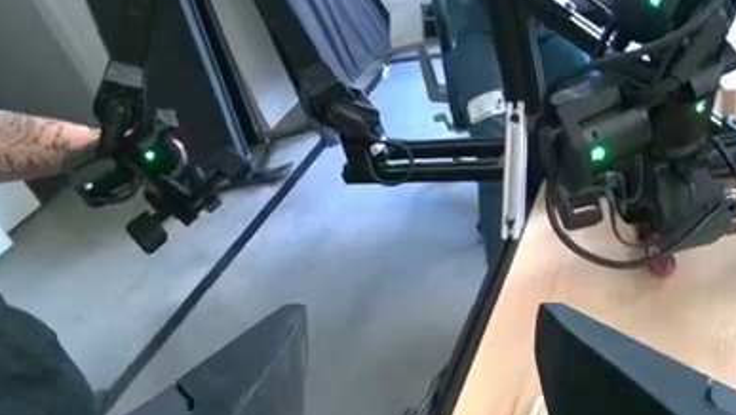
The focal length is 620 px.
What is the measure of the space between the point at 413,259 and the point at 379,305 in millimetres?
219

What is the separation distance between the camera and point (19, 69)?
3.373 metres

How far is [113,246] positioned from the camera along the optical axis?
289.9 centimetres

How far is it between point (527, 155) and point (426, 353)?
1.111 metres

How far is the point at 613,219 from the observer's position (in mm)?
640

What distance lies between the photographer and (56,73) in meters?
3.499

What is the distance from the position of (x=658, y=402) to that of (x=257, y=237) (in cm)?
250.8

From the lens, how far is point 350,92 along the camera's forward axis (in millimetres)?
807

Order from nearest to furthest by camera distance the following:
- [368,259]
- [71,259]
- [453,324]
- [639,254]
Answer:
[639,254], [453,324], [368,259], [71,259]

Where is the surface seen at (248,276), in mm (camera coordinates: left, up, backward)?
(449, -262, -2317)

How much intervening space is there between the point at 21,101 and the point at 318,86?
324.2 centimetres

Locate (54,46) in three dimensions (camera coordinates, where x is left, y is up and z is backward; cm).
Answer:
(175.7, 89.8, -346.6)

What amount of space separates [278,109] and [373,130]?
8.165 feet

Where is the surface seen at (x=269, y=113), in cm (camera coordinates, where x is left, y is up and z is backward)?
(50.5, 48.0, -317.5)

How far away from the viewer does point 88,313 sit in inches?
98.50

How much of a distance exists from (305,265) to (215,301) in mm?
355

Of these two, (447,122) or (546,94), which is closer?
(546,94)

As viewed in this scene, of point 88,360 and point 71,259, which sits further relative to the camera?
point 71,259

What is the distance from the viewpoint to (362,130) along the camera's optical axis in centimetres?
83.3

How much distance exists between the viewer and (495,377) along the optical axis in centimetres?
53.7

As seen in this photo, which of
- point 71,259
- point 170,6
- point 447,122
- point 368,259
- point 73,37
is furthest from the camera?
point 73,37

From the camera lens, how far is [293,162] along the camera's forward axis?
2.962 metres

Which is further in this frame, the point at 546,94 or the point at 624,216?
the point at 624,216
